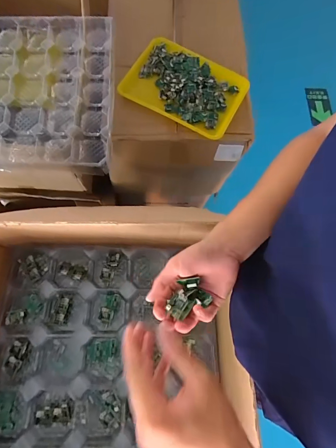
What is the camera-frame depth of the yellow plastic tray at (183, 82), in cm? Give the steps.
Edges: (134, 62), (236, 112)
True size across the line of sight ≈ 33.5 cm
Size in the image = √((236 − 134)² + (112 − 62)²) = 114 px
Focal length ≈ 280 px
Distance from the camera = focal length × true size / size in the image = 280 × 33.5 / 114 = 82.3 cm
